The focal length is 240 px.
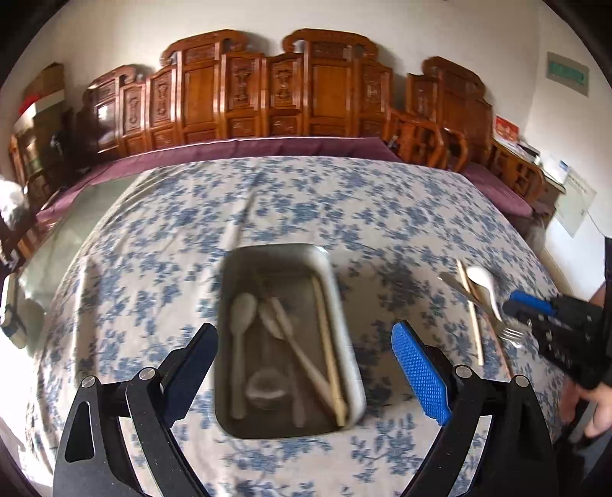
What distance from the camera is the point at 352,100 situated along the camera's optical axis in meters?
1.034

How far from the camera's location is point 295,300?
289 millimetres

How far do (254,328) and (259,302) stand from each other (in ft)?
0.117

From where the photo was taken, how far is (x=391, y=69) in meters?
0.922

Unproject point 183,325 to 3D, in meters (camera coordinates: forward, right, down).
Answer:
(0.254, -0.150, 0.080)

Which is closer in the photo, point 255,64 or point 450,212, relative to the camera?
point 450,212

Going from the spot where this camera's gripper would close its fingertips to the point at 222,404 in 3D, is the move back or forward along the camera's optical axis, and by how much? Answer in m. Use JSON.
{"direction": "forward", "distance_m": 0.041}

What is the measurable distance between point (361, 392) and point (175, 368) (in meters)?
0.147

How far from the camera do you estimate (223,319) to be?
23.1 centimetres

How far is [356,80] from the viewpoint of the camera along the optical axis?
3.177ft

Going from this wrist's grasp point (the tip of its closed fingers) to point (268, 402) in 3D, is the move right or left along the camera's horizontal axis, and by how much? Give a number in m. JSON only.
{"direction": "left", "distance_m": 0.037}

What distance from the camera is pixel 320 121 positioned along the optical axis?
43.31 inches

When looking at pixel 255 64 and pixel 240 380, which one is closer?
pixel 240 380

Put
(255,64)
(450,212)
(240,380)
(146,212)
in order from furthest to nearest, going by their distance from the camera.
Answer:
(255,64)
(450,212)
(146,212)
(240,380)

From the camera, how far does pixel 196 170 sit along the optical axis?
21.76 inches

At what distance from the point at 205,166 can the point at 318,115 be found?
0.796 metres

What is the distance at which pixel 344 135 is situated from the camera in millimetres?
1147

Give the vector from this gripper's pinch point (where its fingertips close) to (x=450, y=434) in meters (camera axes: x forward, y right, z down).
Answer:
(-0.089, 0.040, 0.013)

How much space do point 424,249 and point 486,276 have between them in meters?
0.122

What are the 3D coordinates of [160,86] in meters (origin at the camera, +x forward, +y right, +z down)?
(0.875, -0.835, -1.001)

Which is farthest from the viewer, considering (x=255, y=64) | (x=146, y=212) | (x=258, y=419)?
(x=255, y=64)

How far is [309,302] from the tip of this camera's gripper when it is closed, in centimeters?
15.8

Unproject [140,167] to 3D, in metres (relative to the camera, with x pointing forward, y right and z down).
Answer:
(0.885, -0.812, -0.459)

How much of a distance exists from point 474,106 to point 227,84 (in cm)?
152.3

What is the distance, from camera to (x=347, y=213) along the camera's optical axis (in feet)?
1.415

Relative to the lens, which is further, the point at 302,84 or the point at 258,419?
the point at 302,84

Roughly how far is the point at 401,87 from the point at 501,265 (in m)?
1.224
